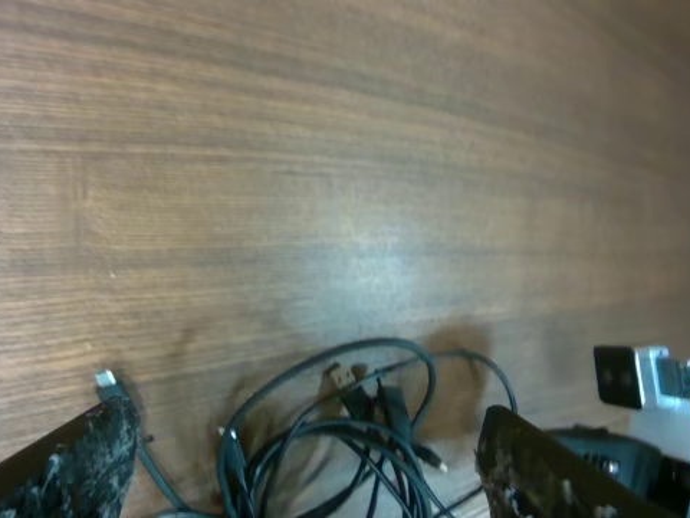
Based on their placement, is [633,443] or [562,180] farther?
[562,180]

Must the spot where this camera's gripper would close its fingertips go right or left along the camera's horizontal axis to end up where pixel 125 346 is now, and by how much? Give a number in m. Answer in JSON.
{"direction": "left", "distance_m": 0.093}

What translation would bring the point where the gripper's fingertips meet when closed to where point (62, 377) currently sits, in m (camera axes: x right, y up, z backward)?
(-0.113, -0.017, -0.096)

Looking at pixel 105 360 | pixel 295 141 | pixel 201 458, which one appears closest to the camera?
pixel 105 360

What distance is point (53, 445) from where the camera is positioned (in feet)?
0.22

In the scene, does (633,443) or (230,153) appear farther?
(633,443)

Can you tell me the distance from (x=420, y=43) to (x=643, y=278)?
0.38m

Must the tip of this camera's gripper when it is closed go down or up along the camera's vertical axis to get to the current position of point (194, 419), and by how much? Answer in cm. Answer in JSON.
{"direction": "down", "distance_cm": 4.5}

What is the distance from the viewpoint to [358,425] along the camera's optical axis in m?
0.27

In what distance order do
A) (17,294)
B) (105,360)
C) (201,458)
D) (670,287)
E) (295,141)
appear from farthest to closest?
(670,287) > (295,141) > (201,458) > (105,360) > (17,294)

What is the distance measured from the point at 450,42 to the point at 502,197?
0.400 feet

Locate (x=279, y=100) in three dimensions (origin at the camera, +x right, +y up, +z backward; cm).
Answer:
(-3.6, 8.7, -25.3)

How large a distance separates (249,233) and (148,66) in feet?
0.30

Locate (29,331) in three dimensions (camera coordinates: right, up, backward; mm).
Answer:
(-130, -30, -183)

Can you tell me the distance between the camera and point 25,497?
0.190ft

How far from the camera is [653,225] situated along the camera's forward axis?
1.763 ft

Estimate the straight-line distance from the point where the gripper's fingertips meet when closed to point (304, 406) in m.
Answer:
0.18

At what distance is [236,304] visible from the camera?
9.40 inches

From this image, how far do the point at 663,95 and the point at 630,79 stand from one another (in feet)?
0.27

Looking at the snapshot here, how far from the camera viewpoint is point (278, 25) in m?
0.25

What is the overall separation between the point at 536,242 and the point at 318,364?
233mm

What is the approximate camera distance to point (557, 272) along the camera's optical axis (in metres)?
0.42

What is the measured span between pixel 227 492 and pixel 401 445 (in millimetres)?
108

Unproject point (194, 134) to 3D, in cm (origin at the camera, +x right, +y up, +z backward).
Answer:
(-7.4, 6.1, -22.5)

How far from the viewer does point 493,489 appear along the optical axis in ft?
0.30

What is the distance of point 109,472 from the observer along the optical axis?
3.23 inches
